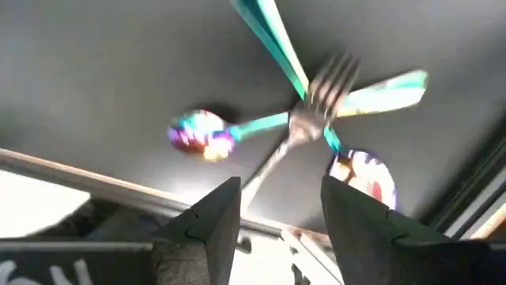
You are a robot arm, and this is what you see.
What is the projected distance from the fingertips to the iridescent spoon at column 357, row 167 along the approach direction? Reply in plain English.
The approach depth from the fingertips to the iridescent spoon at column 357, row 167 is about 7.4 centimetres.
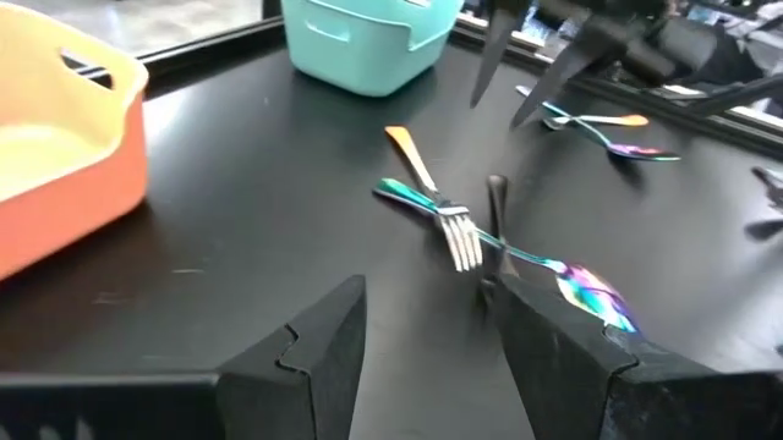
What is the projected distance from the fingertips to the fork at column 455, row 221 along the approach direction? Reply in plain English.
The approach depth from the fingertips to the fork at column 455, row 221 is about 16.8 centimetres.
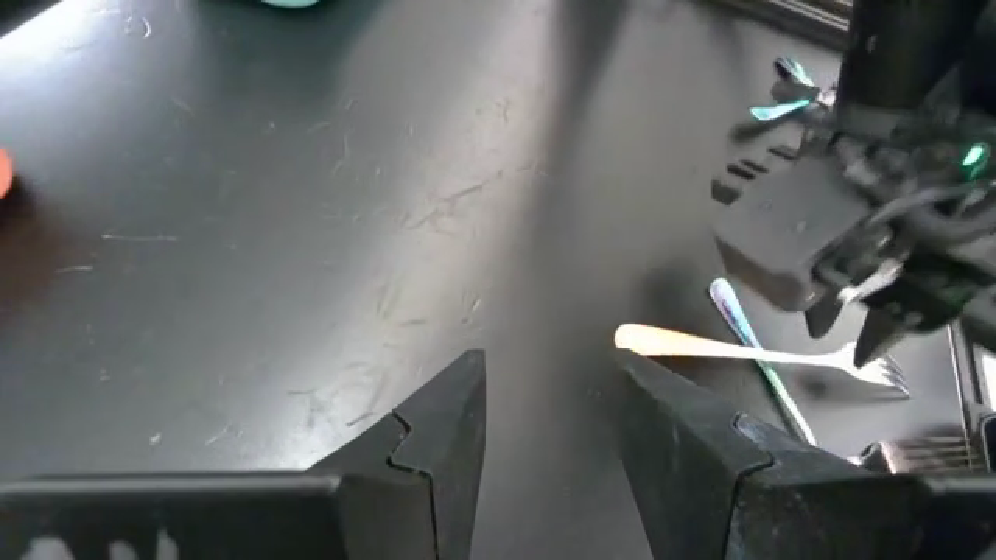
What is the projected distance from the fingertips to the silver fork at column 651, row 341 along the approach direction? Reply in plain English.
The approach depth from the fingertips to the silver fork at column 651, row 341 is about 18.1 centimetres.
